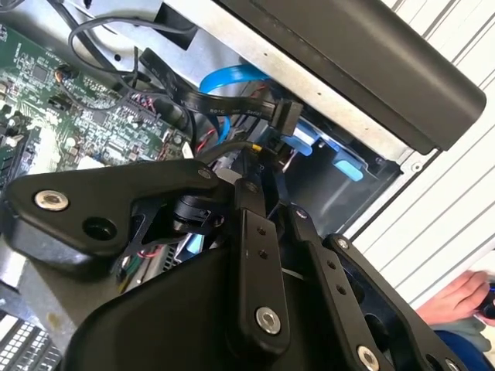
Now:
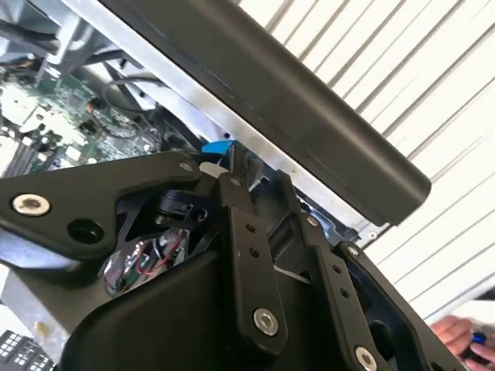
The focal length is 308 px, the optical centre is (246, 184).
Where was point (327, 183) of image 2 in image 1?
[362, 106]
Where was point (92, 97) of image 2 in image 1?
[59, 64]
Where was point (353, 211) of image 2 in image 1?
[395, 139]
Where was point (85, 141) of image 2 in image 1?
[59, 119]
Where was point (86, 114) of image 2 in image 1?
[55, 87]
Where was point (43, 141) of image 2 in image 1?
[10, 124]
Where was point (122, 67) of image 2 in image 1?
[87, 6]
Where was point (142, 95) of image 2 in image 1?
[118, 58]
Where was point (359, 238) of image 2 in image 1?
[401, 172]
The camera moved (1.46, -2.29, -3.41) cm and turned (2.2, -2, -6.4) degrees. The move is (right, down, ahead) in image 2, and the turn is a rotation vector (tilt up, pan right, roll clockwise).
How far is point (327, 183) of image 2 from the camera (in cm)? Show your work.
Same point in image 1: (362, 106)
Lens distortion: small
Without the rotation = (362, 106) rotated by (-2.2, 2, 6.4) degrees = (381, 131)
Parallax in x = 381 - 327 = 54 px
Pixels from centre = 381 - 246 = 135 px
Depth = (focal length * move right - pixels from centre * move ahead) / parallax = (308 * 1.46 - 135 * (-3.41)) / 54 = (449.68 - (-460.35)) / 54 = 910.03 / 54 = 16.9 cm
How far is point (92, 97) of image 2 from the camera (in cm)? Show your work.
Same point in image 1: (59, 64)
Lens distortion: small
Without the rotation = (59, 64) rotated by (-2.2, 2, 6.4) degrees = (89, 61)
Parallax in y = 61 - 97 = -36 px
Pixels from centre = 61 - 184 = -123 px
Depth = (focal length * move down - pixels from centre * move ahead) / parallax = (308 * (-2.29) - (-123) * (-3.41)) / (-36) = (-705.32 - 419.43) / (-36) = -1124.75 / (-36) = 31.2 cm
